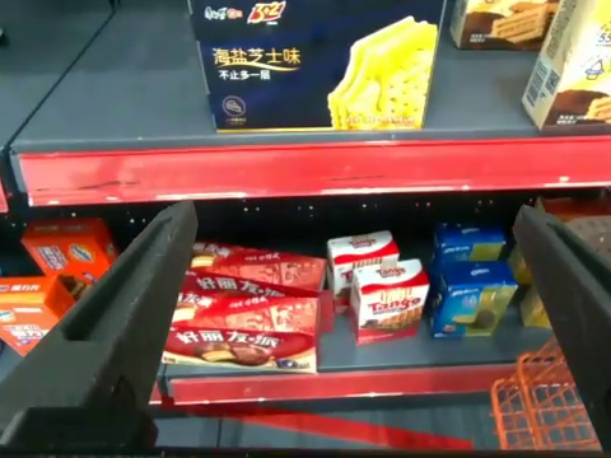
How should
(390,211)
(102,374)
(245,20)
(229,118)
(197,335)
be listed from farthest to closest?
1. (390,211)
2. (197,335)
3. (229,118)
4. (245,20)
5. (102,374)

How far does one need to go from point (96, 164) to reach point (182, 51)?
0.169m

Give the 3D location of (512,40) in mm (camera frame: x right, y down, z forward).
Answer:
(226, -207, 444)

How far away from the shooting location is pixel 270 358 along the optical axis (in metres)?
0.681

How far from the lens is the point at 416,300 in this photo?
0.679 meters

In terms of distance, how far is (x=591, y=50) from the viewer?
0.903 ft

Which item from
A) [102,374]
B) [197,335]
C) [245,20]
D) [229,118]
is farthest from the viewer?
[197,335]

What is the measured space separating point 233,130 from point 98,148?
10.4 cm

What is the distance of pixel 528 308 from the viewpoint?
0.743 meters

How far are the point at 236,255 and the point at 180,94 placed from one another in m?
0.362

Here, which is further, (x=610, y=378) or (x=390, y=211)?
(x=390, y=211)

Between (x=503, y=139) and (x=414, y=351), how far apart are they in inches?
19.66

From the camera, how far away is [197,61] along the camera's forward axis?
1.361ft

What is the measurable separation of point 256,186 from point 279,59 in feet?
0.338

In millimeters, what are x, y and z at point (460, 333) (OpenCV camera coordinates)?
(285, 196, 755)

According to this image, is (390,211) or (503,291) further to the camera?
(390,211)

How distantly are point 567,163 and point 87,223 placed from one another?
613mm

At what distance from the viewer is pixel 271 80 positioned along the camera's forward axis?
0.999 ft

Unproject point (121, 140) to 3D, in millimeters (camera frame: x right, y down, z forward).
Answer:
(-142, -68, 328)

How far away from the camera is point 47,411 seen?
0.063 meters

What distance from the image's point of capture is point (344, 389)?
0.742 meters

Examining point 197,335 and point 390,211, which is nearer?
point 197,335

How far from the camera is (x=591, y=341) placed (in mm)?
85
